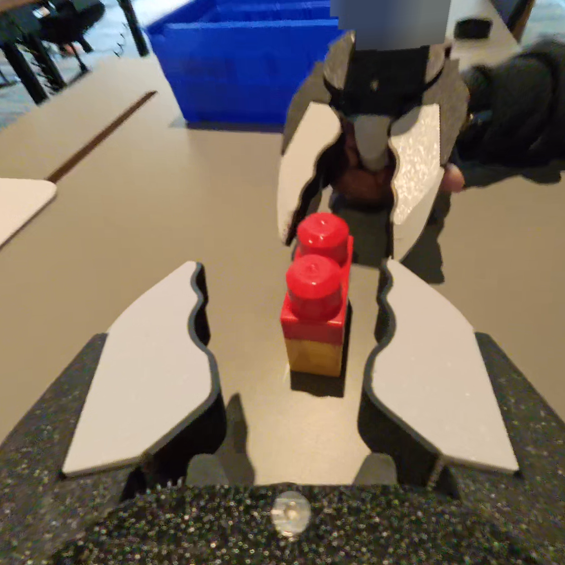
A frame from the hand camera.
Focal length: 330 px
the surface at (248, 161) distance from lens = 36.8 cm
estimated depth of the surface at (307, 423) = 18.0 cm
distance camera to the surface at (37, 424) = 6.7 cm
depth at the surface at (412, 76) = 19.2 cm
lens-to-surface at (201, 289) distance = 12.5 cm
